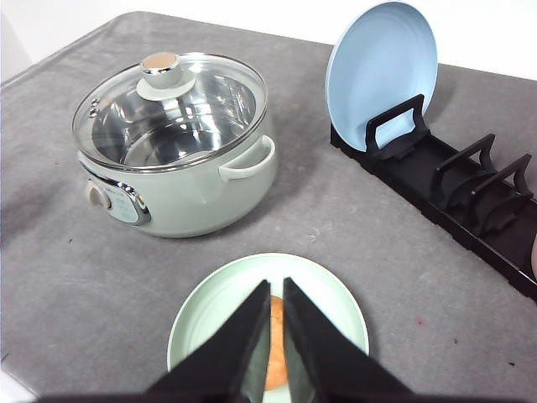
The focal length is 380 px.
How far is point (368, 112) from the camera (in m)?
0.562
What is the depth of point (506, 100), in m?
0.650
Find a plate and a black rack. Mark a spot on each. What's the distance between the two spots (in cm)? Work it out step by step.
Plate: at (383, 63), depth ≈ 54.5 cm
Black rack: at (487, 213), depth ≈ 46.7 cm
Gap across the image ≈ 23.7 cm
Depth gap = 54.5 − 46.7 = 7.8 cm
Distance = √(gap across the image² + depth gap²) = √(23.7² + 7.8²) = 25.0 cm
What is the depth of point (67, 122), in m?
0.708
